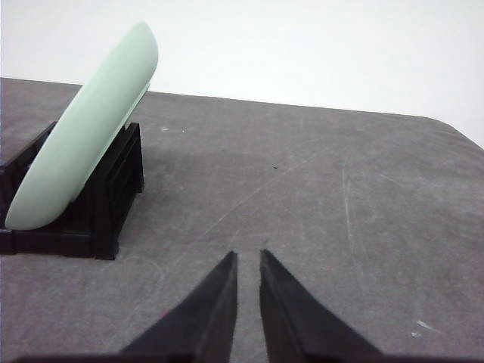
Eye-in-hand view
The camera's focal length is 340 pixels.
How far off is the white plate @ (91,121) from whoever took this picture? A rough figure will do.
approx. 21 centimetres
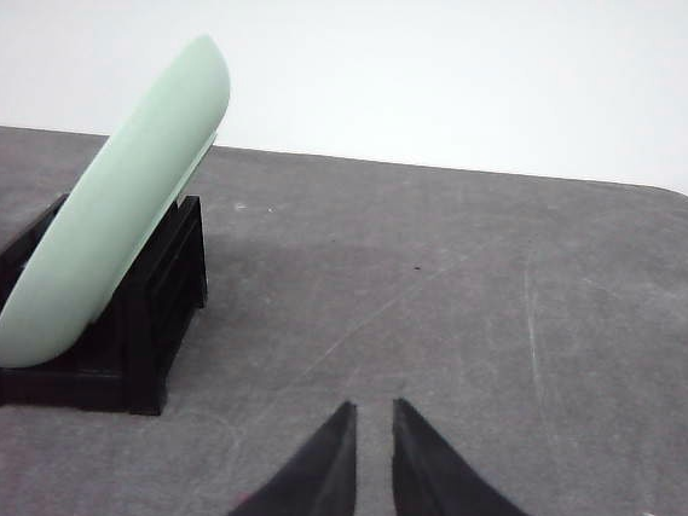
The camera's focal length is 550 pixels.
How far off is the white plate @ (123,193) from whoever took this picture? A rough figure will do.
approx. 21 centimetres
